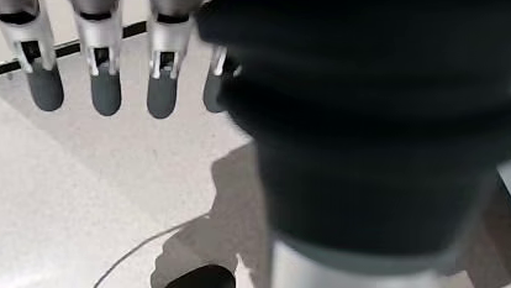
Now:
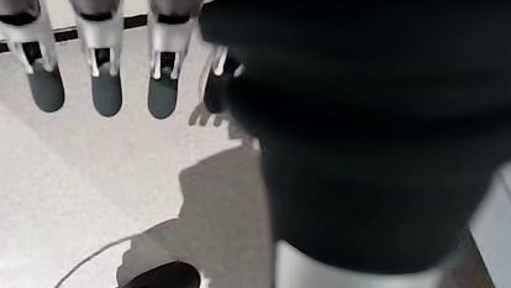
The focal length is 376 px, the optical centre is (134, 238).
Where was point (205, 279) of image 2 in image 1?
[240, 282]
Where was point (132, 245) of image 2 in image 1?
[164, 250]
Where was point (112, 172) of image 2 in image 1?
[140, 178]
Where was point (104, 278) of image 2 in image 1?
[138, 286]
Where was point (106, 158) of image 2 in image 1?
[133, 165]
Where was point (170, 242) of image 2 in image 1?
[202, 246]
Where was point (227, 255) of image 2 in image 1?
[262, 256]
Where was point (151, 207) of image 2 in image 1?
[180, 211]
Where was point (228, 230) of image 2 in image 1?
[262, 230]
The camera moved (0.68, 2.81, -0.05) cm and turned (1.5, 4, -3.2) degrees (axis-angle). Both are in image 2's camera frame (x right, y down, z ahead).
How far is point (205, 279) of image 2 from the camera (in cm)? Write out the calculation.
In image 1: (240, 282)
Lens distortion: small
Without the rotation = (240, 282) rotated by (-1.5, -4, 3.2) degrees = (210, 296)
Shift in y = 296 - 279 = 17 px
Pixels from centre = 296 - 238 = 58 px
Depth = (focal length · move down - pixels from centre · move ahead) / shift = (376 · 2.81 - 58 · (-0.05)) / 17 = (1056.56 - (-2.9)) / 17 = 1059.46 / 17 = 62.3 cm
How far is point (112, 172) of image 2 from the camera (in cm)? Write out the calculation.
In image 1: (140, 178)
Lens distortion: small
Without the rotation = (140, 178) rotated by (-1.5, -4, 3.2) degrees = (117, 188)
Shift in y = 188 - 172 = 16 px
Pixels from centre = 188 - 238 = -50 px
Depth = (focal length · move down - pixels from centre · move ahead) / shift = (376 · 2.81 - (-50) · (-0.05)) / 16 = (1056.56 - 2.5) / 16 = 1054.06 / 16 = 65.9 cm
